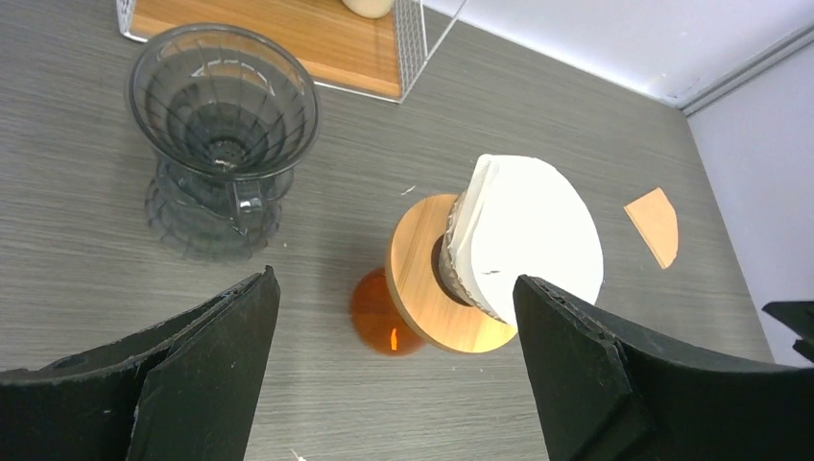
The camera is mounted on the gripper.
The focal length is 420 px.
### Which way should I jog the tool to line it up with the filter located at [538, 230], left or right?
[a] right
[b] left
[a]

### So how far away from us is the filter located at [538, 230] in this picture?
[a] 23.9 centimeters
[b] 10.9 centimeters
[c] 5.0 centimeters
[a]

